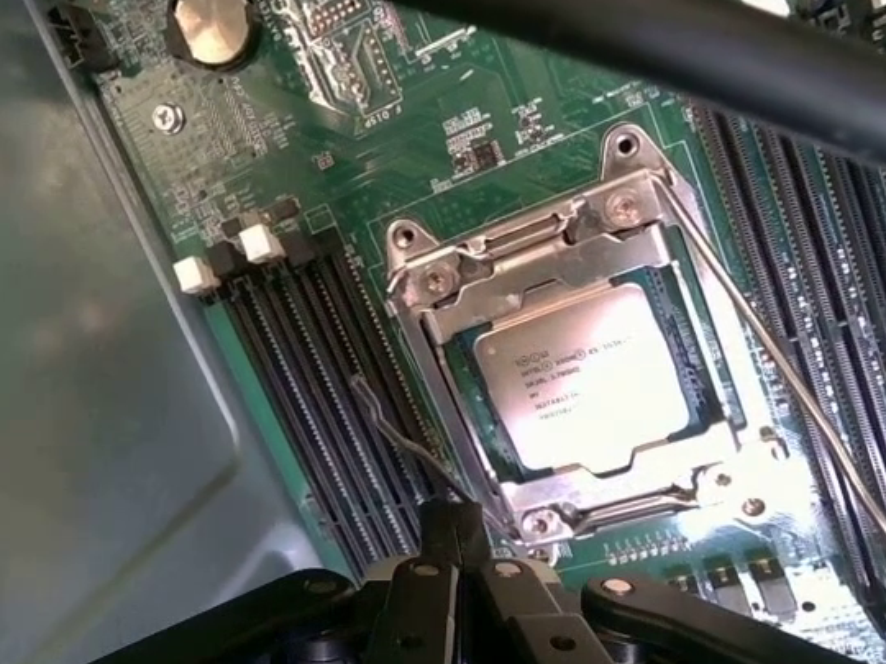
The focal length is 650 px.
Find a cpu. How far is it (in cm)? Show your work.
Pixel: (593, 369)
Edge pixels: (501, 419), (670, 353)
Size in the image = √((670 - 501)² + (419 - 353)²) = 181 px
Real size ≈ 4.2 cm
Depth = focal length · real size / size in the image = 650 · 4.2 / 181 = 15.1 cm
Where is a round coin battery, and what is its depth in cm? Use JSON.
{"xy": [210, 18], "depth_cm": 15.5}
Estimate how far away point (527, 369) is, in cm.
15.6
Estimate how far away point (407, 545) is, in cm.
18.5
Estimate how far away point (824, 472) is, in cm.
15.3
